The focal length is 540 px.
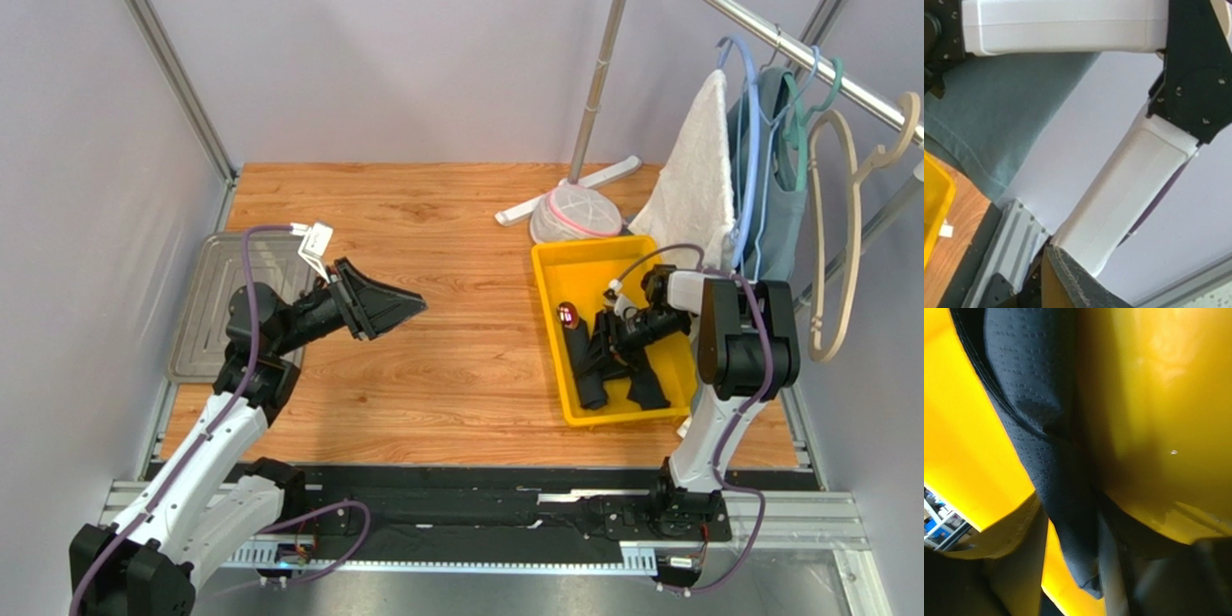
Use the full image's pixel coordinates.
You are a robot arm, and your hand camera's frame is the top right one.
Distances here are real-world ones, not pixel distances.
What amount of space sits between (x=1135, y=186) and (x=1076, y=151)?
0.383m

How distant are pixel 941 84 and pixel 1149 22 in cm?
21.3

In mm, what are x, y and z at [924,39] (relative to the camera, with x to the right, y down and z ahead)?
(-142, -106, 483)

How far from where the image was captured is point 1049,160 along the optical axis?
904 mm

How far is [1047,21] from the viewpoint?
1.573 ft

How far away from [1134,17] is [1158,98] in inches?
2.81

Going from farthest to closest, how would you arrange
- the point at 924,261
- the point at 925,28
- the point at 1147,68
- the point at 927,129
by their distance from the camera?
1. the point at 1147,68
2. the point at 927,129
3. the point at 924,261
4. the point at 925,28

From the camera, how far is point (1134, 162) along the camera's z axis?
0.510 meters

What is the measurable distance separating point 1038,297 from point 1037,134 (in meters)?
0.181

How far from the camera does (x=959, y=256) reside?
0.681 meters

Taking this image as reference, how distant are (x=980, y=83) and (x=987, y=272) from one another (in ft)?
0.890

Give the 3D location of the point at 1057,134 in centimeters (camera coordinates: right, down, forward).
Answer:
(-3.8, -3.1, 88.5)

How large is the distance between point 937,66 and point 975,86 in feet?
0.259

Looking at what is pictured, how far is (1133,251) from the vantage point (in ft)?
3.027

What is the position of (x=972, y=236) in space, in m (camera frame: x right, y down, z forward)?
(-0.150, 0.118, 0.742)

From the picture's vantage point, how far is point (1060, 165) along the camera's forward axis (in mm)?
906

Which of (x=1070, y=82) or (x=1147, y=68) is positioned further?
(x=1147, y=68)

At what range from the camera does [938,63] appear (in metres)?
0.508

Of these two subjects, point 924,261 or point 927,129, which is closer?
point 924,261

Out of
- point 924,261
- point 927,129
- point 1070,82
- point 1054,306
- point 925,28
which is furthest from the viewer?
point 927,129

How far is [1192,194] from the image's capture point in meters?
0.879

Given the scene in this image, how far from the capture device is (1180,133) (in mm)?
491

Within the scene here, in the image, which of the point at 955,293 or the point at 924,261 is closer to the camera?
the point at 924,261
